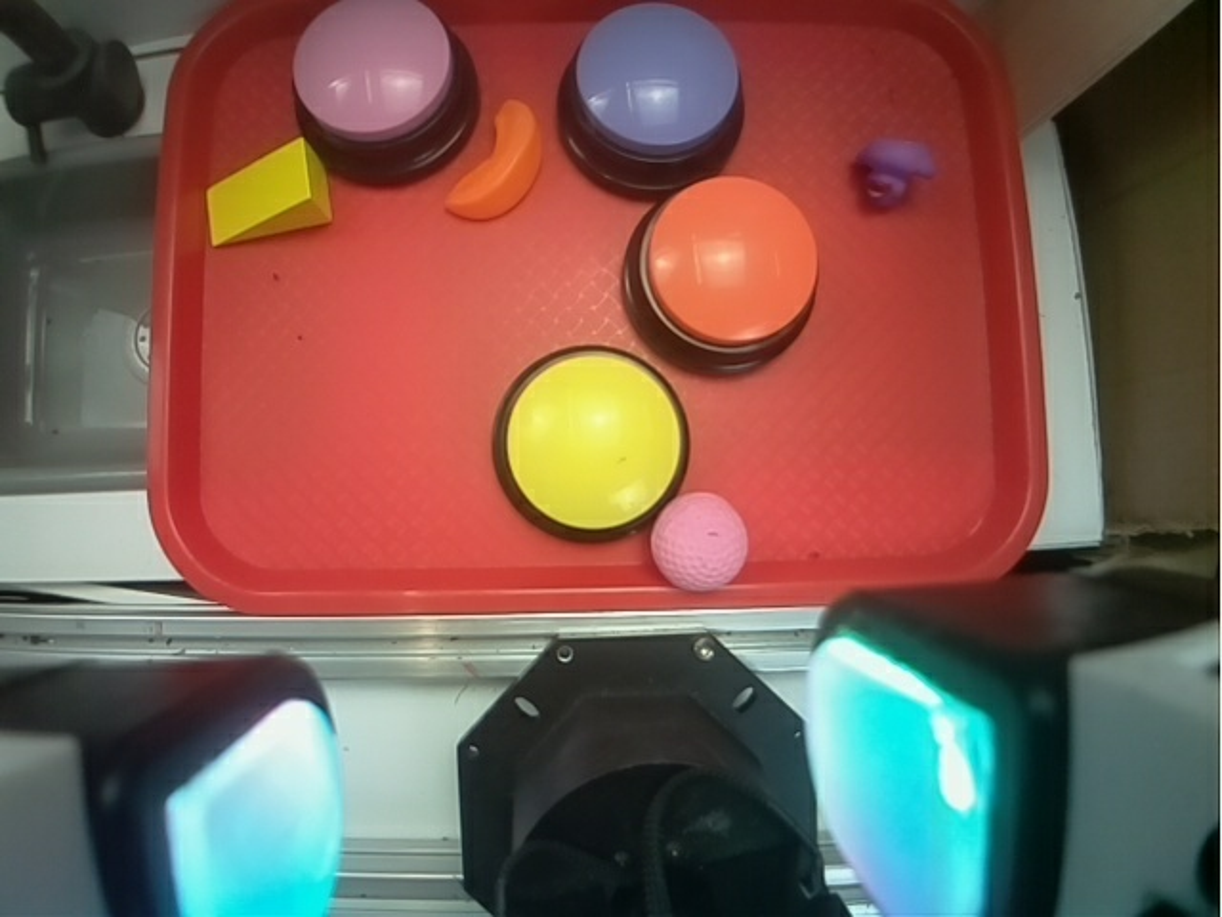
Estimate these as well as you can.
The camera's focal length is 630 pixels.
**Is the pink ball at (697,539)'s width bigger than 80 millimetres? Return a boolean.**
False

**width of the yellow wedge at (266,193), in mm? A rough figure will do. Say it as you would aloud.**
Thirty-four millimetres.

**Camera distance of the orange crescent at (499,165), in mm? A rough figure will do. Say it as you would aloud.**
Two hundred seventy-seven millimetres.

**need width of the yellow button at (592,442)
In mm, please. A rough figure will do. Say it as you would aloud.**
Eighty-three millimetres.

